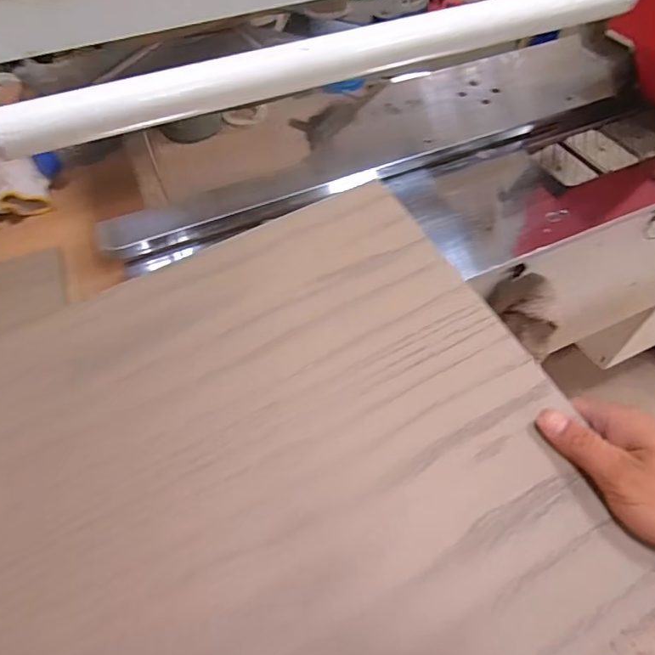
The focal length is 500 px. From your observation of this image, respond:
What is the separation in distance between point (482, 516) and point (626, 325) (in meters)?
1.16

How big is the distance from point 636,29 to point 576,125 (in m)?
0.13

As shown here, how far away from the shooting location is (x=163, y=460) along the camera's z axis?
1.136 ft

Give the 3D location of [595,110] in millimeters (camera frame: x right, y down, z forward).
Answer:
(365, -296, 668)

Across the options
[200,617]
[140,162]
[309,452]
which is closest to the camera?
[200,617]

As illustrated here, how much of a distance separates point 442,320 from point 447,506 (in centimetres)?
13.4

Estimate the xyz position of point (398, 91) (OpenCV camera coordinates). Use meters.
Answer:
(0.096, -0.323, 0.657)

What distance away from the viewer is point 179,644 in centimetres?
29.4

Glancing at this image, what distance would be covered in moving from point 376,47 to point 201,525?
20.40 inches

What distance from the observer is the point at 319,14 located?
837mm

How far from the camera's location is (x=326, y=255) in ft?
1.41

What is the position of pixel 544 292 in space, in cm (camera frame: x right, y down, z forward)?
(26.6, -4.5, 62.2)

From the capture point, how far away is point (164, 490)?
13.20 inches

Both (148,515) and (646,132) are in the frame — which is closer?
(148,515)

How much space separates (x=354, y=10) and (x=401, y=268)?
691 millimetres

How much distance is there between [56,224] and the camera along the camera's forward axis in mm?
674

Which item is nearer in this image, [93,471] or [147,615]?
[147,615]

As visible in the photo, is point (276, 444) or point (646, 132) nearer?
point (276, 444)

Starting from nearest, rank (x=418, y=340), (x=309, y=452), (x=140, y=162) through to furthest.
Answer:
(x=309, y=452)
(x=418, y=340)
(x=140, y=162)

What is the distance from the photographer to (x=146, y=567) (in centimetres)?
31.4

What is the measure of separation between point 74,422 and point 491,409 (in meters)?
0.29

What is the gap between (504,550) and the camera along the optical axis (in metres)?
0.31

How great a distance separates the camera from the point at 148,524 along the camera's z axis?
32.6cm
